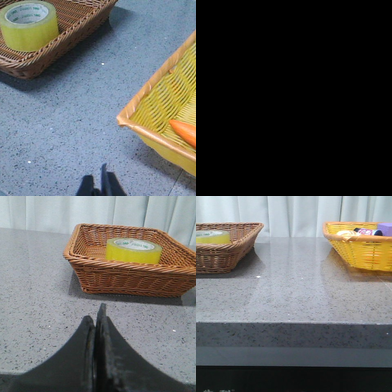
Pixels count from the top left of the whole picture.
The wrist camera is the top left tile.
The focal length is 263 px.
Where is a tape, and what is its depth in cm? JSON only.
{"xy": [28, 25], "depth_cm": 47.5}
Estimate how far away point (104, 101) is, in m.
0.434
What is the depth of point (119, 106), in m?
0.426
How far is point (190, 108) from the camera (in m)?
0.401
